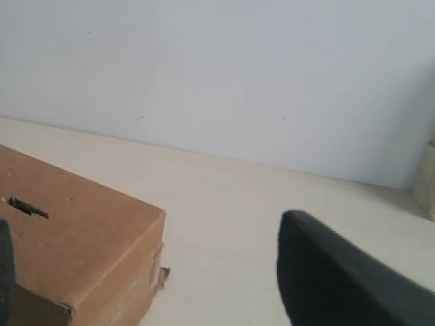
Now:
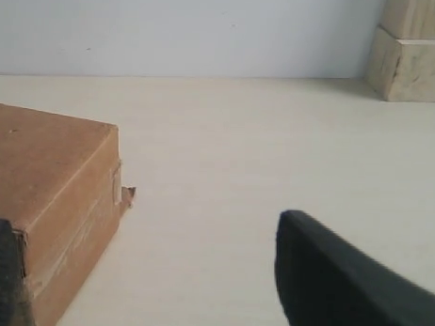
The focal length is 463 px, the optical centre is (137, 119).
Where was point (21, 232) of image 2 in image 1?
[69, 307]
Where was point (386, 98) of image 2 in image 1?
[431, 217]
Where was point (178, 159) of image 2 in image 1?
[214, 245]
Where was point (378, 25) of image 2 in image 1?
[429, 143]
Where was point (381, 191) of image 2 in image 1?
hidden
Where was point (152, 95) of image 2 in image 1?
[195, 172]
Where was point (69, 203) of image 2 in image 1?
[113, 282]
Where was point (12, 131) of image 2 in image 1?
[70, 199]
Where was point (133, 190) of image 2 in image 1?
[167, 271]
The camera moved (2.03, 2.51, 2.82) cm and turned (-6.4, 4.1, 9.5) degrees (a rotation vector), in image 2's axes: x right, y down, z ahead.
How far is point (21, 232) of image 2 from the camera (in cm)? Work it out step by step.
In image 1: (69, 307)
Lens distortion: small
Corrected for the turn = (69, 307) rotated by (6.4, -4.1, -9.5) degrees = (65, 262)
Parallax in x = 65 - 21 = 44 px
Pixels from centre = 65 - 137 = -72 px
Depth = (focal length * move right - pixels from centre * move ahead) / parallax = (463 * 2.03 - (-72) * 2.82) / 44 = (939.89 - (-203.04)) / 44 = 1142.93 / 44 = 26.0 cm
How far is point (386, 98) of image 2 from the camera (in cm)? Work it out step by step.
In image 1: (431, 217)
Lens distortion: small
Corrected for the turn = (431, 217) rotated by (6.4, -4.1, -9.5) degrees = (391, 117)
Parallax in y = 117 - 98 = 19 px
Pixels from centre = 117 - 119 = -2 px
Depth = (focal length * move down - pixels from centre * move ahead) / parallax = (463 * 2.51 - (-2) * 2.82) / 19 = (1162.13 - (-5.64)) / 19 = 1167.77 / 19 = 61.5 cm
